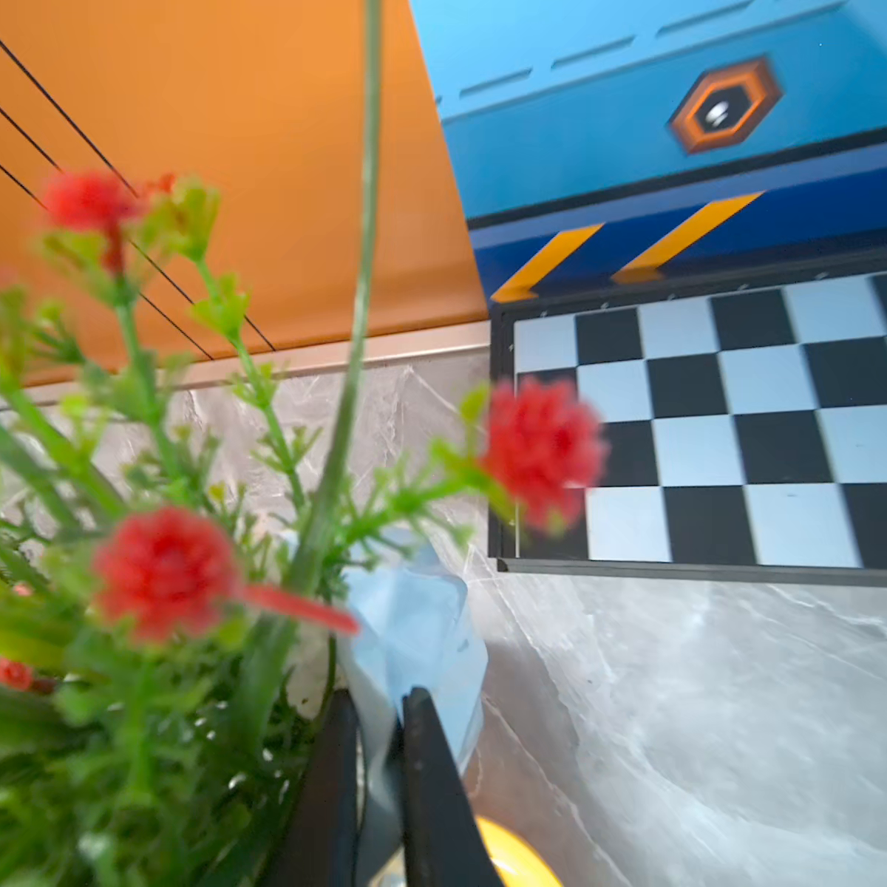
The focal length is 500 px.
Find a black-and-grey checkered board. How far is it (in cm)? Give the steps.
Location: (872, 420)
Opposite edges: (810, 282), (810, 566)
Span in pixels = 566 - 282 = 284 px
Real span: about 14.2 cm
Depth = focal length * real span / span in pixels = 500 * 14.2 / 284 = 25.0 cm
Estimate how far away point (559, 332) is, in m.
0.308
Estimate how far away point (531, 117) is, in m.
0.259
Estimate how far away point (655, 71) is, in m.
0.235
